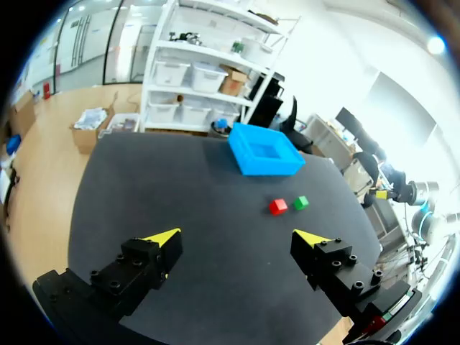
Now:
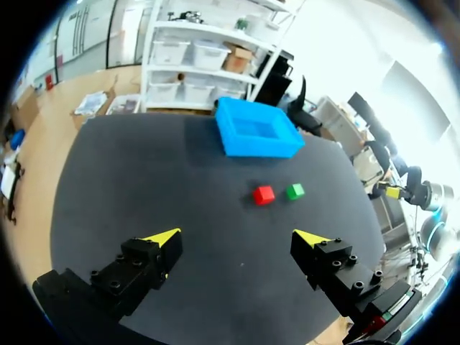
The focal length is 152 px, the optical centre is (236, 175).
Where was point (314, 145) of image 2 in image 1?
[311, 163]
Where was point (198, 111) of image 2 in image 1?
[194, 133]
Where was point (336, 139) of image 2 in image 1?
[326, 155]
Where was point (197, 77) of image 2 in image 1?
[195, 99]
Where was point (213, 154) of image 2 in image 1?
[232, 173]
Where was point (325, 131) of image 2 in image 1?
[315, 149]
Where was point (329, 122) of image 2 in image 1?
[318, 139]
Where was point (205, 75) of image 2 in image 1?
[202, 97]
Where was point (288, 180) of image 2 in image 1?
[294, 193]
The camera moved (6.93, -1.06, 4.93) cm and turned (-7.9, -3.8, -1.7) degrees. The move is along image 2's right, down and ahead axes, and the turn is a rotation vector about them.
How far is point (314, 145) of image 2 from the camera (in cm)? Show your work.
Match in image 1: (311, 163)
Lens distortion: too large to triangulate
Depth ~ 58.9 cm
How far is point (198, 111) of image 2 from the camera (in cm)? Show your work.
Match in image 1: (194, 133)
Lens distortion: too large to triangulate
Depth ~ 149.7 cm
